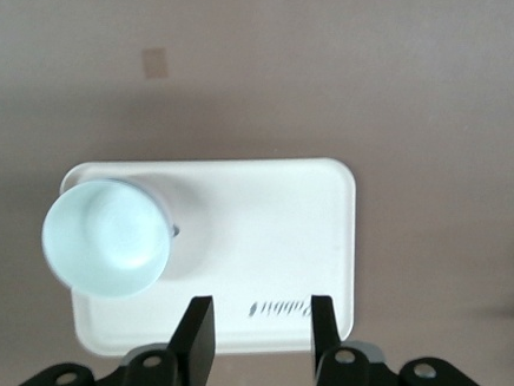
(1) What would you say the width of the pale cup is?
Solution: 118 millimeters
